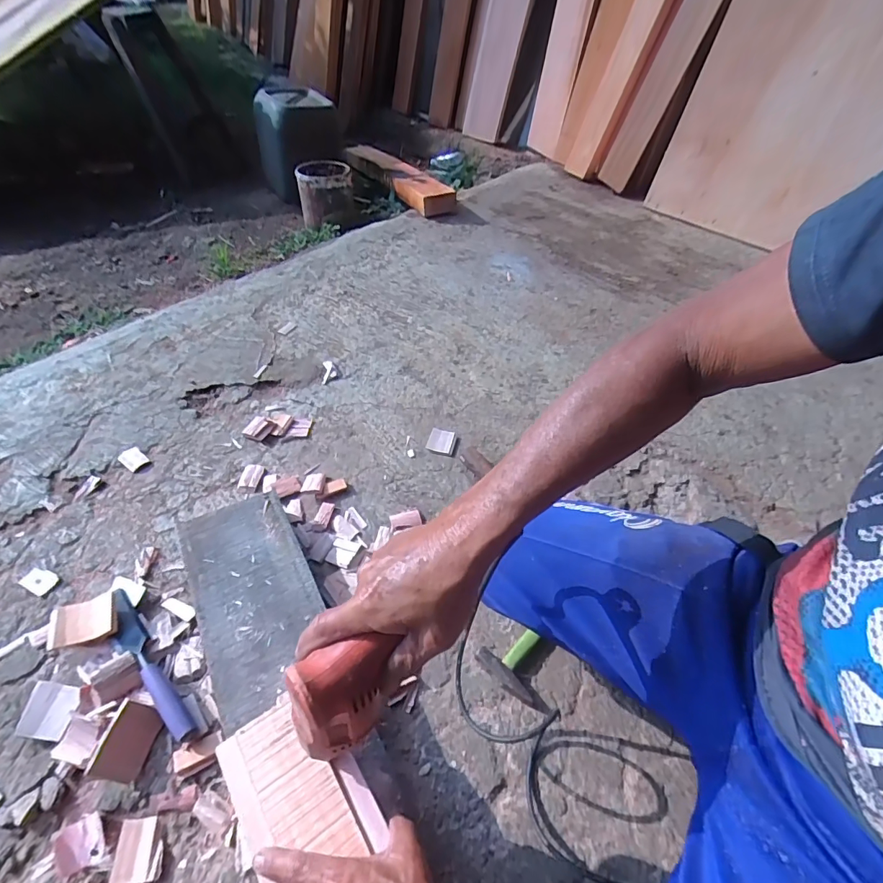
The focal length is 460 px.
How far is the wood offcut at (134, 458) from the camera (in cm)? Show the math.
Edges: (123, 451), (141, 469)
Real span ≈ 4.5 cm
Apparent span = √((141 - 123)² + (469 - 451)²) = 25 px
Distance from the camera = focal length × real span / apparent span = 460 × 4.5 / 25 = 82.8 cm
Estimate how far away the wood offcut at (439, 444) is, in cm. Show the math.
Edges: (426, 441), (455, 448)
Real span ≈ 5.8 cm
Apparent span = √((455 - 426)² + (448 - 441)²) = 30 px
Distance from the camera = focal length × real span / apparent span = 460 × 5.8 / 30 = 88.9 cm
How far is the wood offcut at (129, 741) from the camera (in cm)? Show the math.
Edges: (146, 704), (108, 781)
Real span ≈ 10.1 cm
Apparent span = √((146 - 108)² + (781 - 704)²) = 86 px
Distance from the camera = focal length × real span / apparent span = 460 × 10.1 / 86 = 54.0 cm
